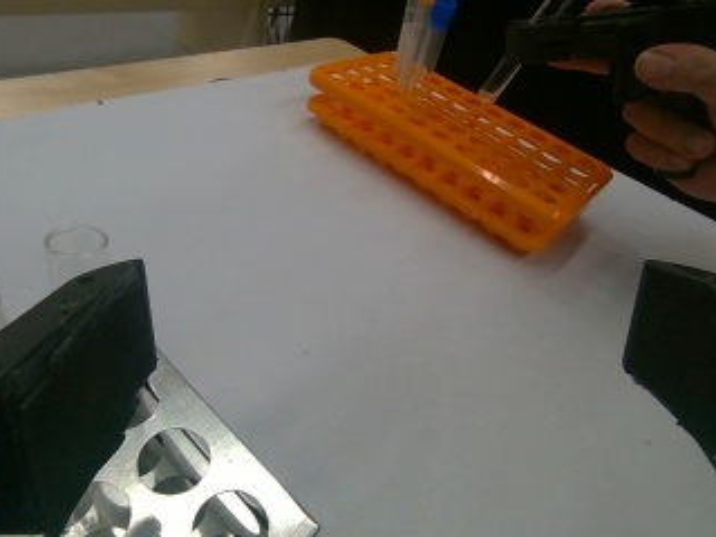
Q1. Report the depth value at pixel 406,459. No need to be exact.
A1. ~23cm

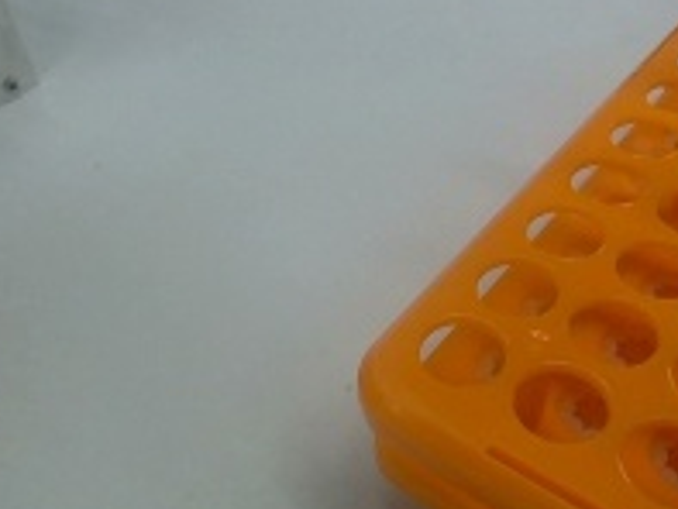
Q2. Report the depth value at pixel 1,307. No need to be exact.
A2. ~25cm

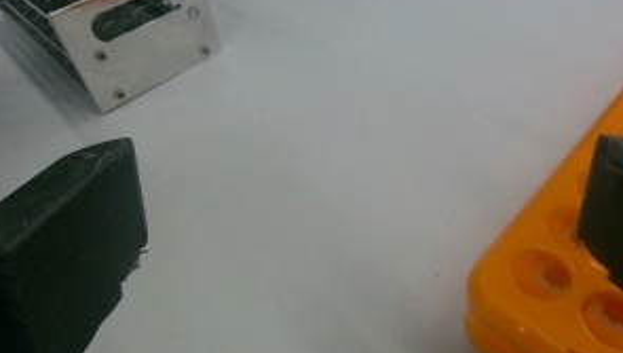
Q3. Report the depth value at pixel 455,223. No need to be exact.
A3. ~22cm

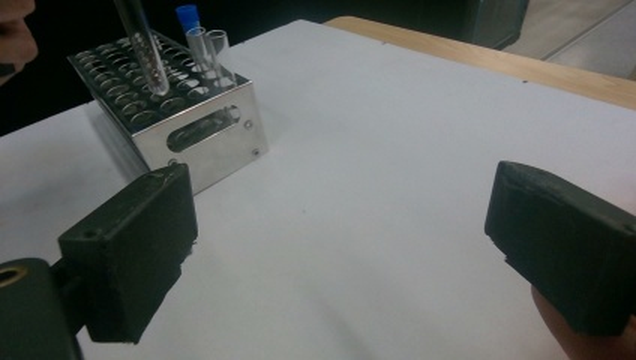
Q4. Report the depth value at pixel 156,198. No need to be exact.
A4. ~7cm

